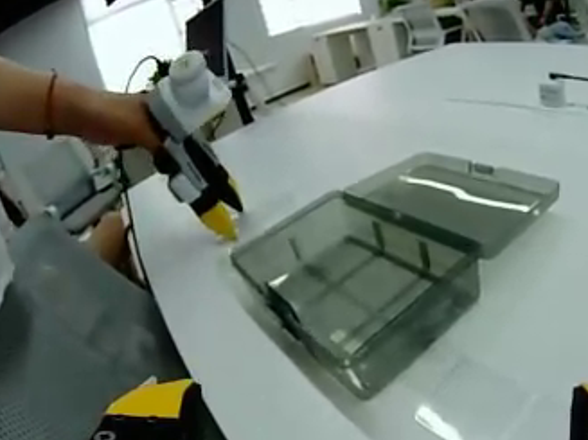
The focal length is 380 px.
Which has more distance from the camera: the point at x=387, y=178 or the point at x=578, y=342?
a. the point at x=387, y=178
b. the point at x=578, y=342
a
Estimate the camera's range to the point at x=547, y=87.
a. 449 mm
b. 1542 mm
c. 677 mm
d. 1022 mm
a
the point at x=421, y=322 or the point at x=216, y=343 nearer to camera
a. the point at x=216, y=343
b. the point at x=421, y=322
b
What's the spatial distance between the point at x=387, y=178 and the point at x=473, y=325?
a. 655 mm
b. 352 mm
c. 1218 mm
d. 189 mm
d
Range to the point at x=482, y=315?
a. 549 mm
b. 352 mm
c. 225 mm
c
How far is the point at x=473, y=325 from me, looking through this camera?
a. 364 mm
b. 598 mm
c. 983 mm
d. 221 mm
d
